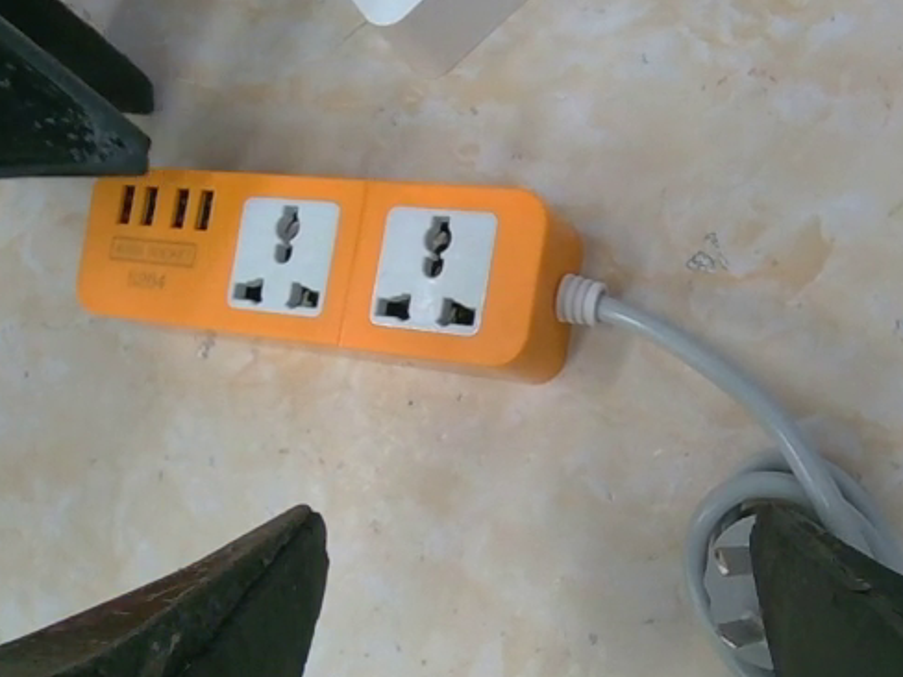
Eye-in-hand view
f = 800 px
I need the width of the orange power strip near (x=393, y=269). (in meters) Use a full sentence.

The span of the orange power strip near (x=393, y=269) from edge to edge is 0.048 meters.

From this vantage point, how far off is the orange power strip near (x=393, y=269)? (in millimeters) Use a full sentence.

The orange power strip near (x=393, y=269) appears at a camera distance of 222 millimeters.

